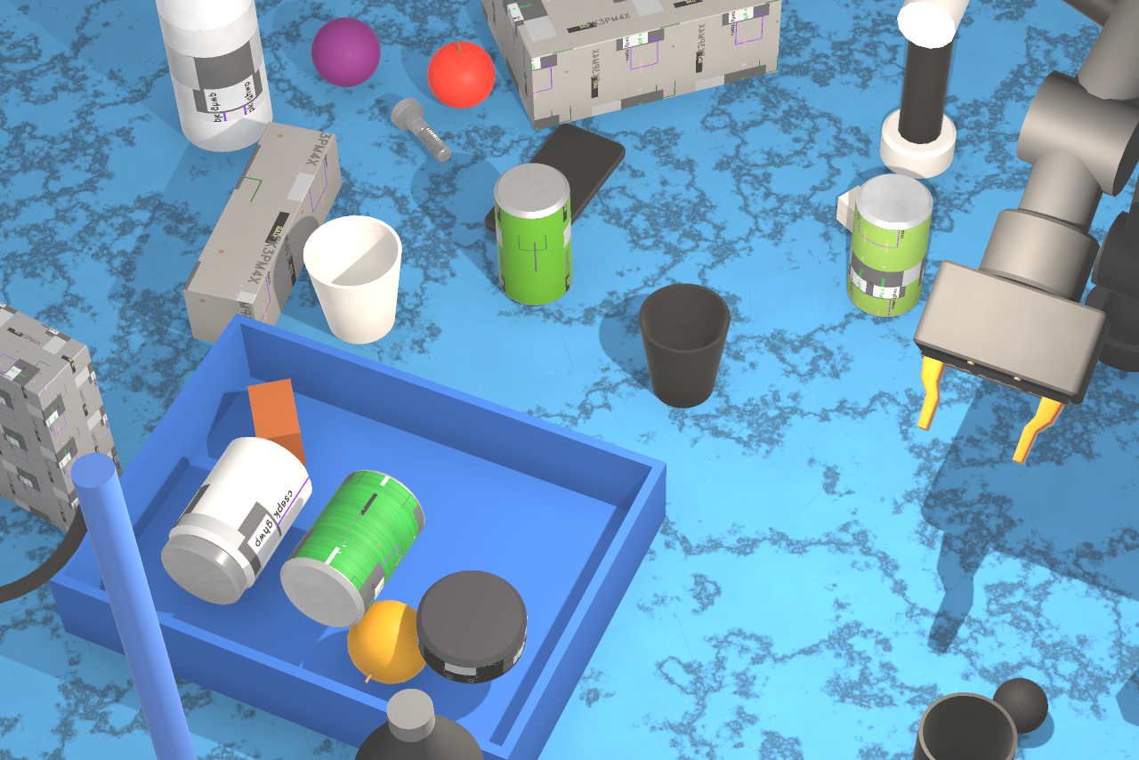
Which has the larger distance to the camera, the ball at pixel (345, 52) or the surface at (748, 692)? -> The ball at pixel (345, 52)
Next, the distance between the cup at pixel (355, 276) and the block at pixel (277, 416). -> 0.6 feet
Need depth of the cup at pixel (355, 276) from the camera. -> 7.1 feet
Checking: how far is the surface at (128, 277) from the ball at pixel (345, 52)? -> 1.0 feet
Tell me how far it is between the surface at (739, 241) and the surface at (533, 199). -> 0.8 feet
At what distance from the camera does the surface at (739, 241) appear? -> 7.2 feet
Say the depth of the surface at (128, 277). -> 7.2 feet
